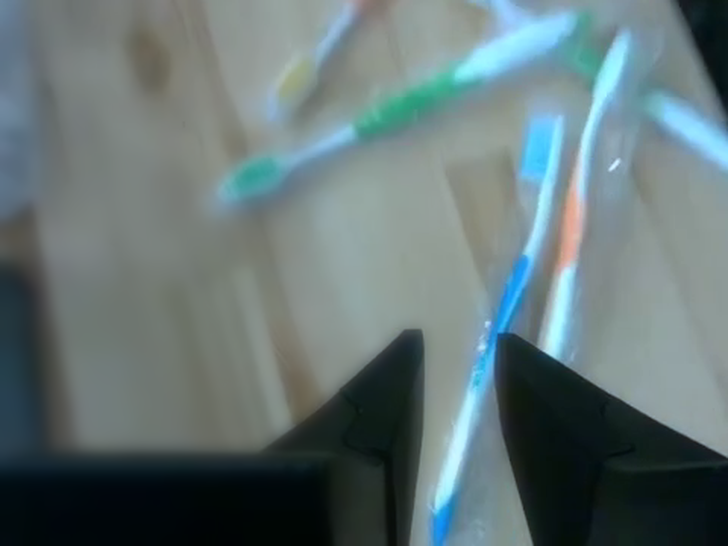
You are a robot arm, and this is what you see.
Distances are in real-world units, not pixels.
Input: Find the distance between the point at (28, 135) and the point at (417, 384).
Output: 0.248 meters
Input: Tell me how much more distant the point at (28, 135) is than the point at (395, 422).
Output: 0.183 meters
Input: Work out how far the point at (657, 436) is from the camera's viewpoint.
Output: 0.058 meters
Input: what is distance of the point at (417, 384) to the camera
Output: 0.085 meters
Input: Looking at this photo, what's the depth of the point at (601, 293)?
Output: 0.211 meters
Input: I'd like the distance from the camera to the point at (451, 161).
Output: 0.228 meters
